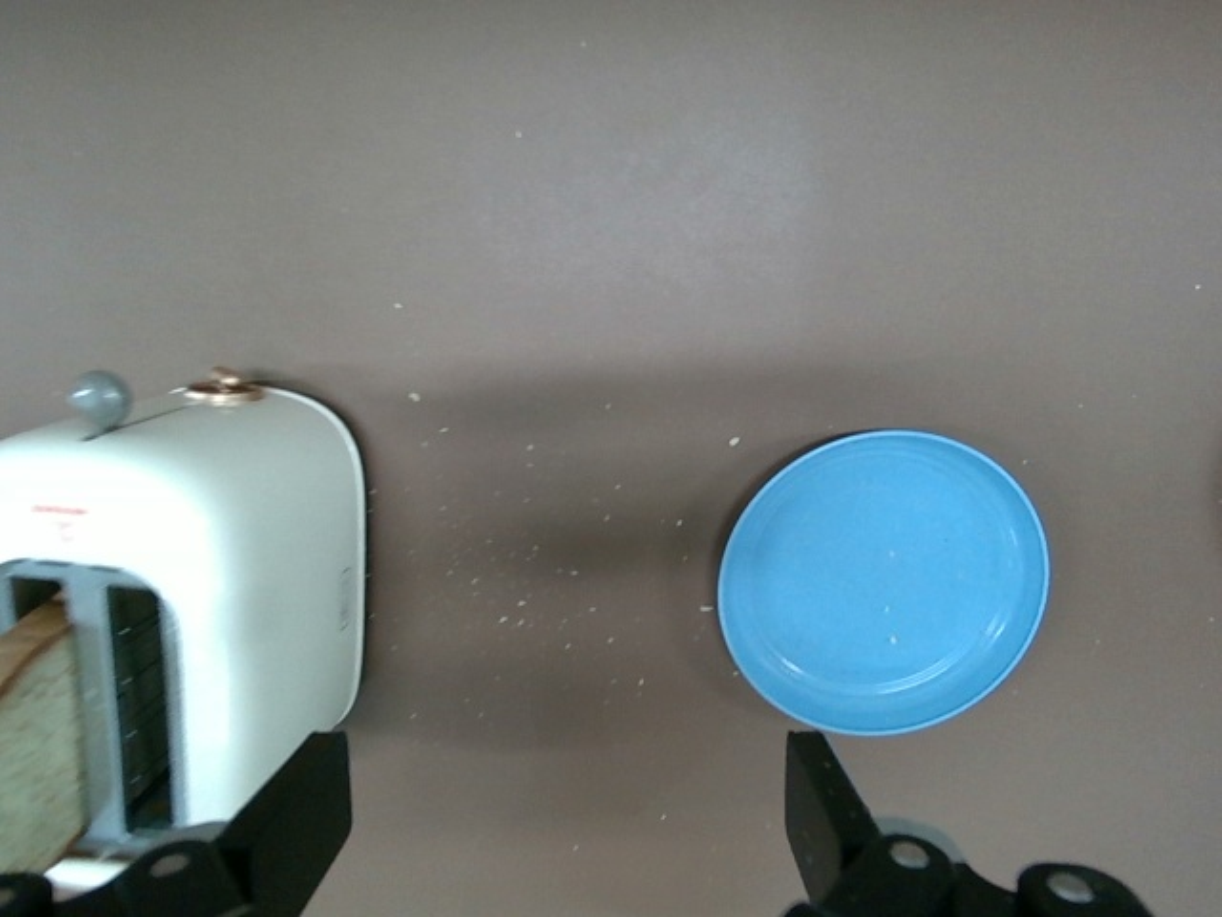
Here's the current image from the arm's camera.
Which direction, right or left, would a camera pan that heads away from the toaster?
right
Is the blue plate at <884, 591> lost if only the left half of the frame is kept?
yes
